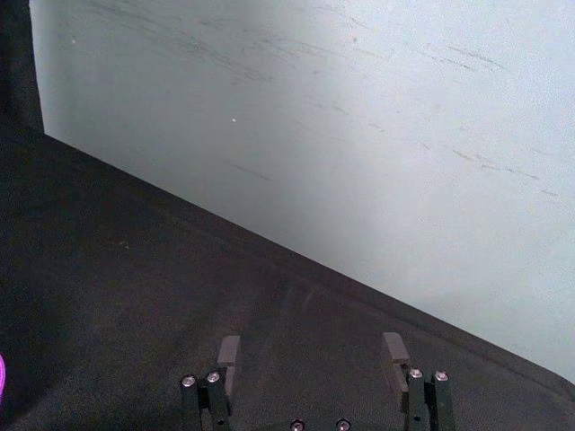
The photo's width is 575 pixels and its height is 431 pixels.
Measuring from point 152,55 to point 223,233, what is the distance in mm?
500

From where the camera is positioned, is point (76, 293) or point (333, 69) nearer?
point (76, 293)

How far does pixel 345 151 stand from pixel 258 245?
32.3 centimetres

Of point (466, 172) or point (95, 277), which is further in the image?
point (466, 172)

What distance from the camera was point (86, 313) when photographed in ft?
0.868

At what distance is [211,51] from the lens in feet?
2.186

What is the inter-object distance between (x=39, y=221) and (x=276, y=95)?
452mm

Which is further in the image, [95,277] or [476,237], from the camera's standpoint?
[476,237]

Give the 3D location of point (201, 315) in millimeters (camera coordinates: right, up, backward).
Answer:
(-71, -83, -296)

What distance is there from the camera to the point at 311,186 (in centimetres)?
69.9

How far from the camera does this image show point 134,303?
285 mm

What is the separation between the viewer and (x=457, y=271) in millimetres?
670

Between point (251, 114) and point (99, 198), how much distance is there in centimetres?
37.1

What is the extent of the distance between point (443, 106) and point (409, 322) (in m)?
0.380

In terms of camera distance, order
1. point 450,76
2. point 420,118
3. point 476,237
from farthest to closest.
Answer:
point 476,237 → point 420,118 → point 450,76

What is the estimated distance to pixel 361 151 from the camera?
25.37 inches

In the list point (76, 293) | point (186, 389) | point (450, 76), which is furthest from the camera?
point (450, 76)

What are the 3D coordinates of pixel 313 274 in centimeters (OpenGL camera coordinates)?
(2.9, -6.4, -39.2)

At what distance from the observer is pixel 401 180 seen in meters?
0.642

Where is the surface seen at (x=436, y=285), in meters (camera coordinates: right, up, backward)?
(0.294, -0.136, -0.694)

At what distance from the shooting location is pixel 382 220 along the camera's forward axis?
0.680 m

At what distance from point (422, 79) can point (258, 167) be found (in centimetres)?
33.9

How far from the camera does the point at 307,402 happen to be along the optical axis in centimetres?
25.6
